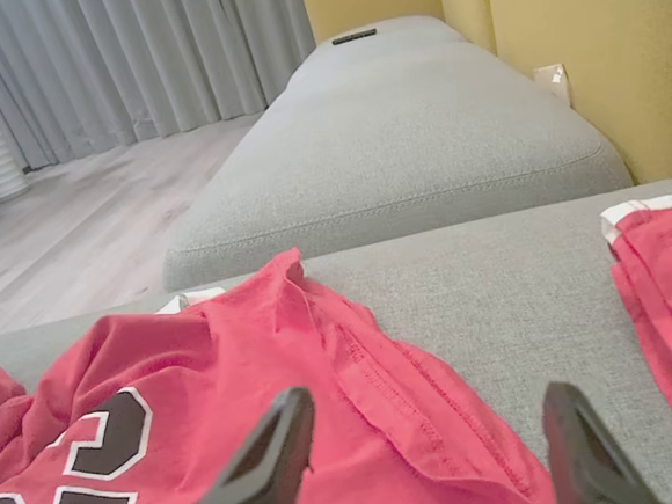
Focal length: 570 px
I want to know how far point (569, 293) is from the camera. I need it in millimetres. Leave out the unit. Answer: 281
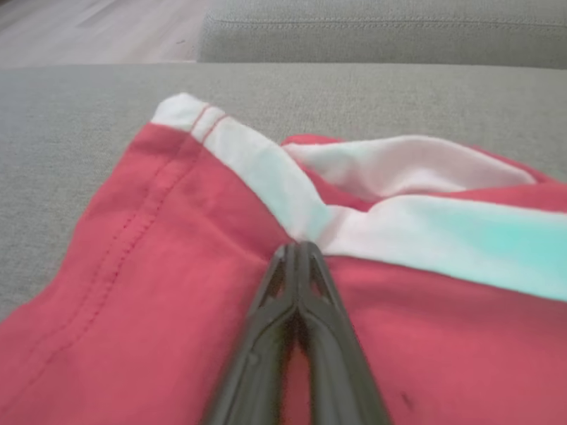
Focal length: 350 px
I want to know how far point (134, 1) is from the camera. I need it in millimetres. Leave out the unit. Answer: 1664
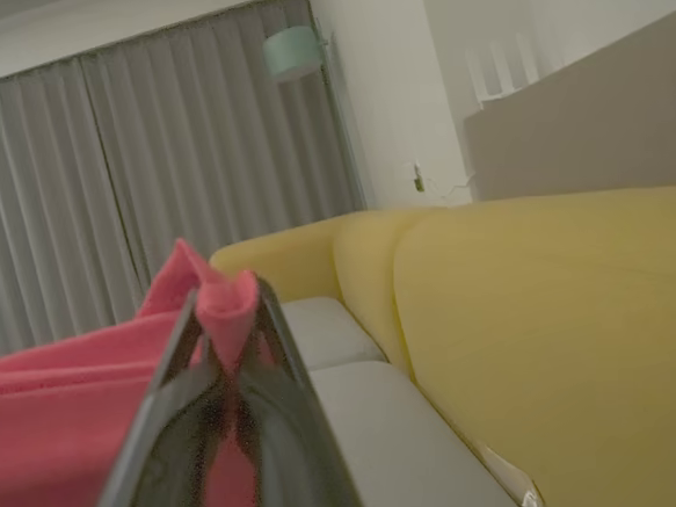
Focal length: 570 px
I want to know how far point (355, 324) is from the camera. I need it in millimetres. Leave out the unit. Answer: 1979
